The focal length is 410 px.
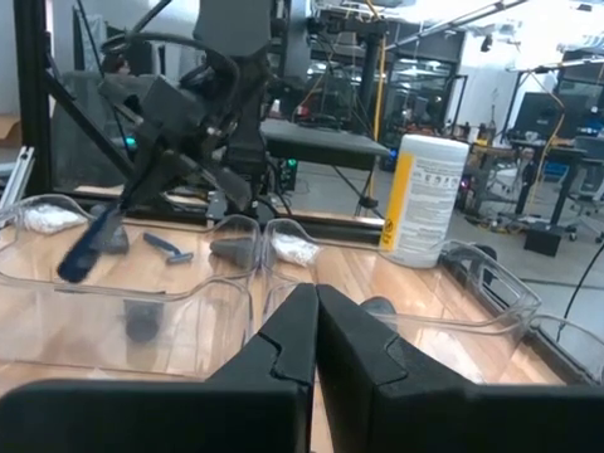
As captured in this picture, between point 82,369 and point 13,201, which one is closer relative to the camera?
point 82,369

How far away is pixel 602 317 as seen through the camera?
3.042m

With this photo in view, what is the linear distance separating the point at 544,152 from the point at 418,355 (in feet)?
17.895

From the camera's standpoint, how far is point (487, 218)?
4.903 m

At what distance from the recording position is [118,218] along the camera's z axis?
0.410 metres

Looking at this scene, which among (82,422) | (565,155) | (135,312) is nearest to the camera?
(82,422)

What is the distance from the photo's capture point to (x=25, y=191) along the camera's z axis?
68.1 cm

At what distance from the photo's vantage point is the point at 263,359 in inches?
2.54

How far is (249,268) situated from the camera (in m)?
0.580

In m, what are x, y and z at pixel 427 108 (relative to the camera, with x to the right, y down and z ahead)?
(1.522, -1.437, 5.072)

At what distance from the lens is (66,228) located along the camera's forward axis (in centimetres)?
63.1

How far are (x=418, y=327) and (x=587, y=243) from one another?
18.287ft

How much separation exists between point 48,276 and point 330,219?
0.525 meters

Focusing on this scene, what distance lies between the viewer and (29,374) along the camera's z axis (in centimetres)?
32.8

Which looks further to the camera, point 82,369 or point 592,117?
point 592,117

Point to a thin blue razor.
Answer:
(91, 246)

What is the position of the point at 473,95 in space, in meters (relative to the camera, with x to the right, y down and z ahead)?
(2.091, -1.605, 5.086)

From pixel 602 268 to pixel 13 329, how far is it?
4.904 m
